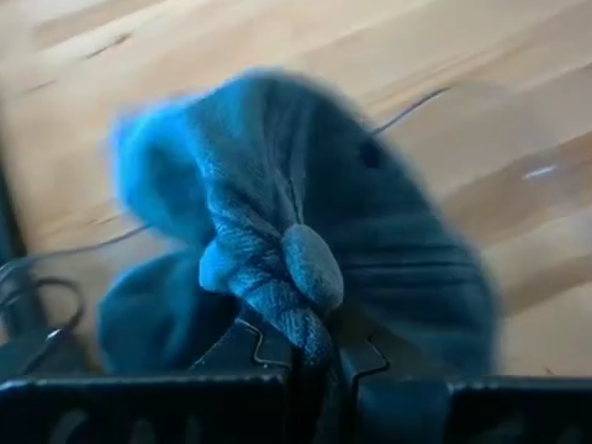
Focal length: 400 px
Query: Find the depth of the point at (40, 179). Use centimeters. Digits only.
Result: 28.0
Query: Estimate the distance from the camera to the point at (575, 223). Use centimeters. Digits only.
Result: 28.6
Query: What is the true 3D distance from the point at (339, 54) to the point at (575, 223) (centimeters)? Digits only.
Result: 20.4
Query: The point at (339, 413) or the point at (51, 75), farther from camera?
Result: point at (51, 75)
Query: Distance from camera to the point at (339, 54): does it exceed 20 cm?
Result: yep
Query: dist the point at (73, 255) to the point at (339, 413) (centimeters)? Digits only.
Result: 26.1
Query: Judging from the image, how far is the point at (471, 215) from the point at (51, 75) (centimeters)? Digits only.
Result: 32.8
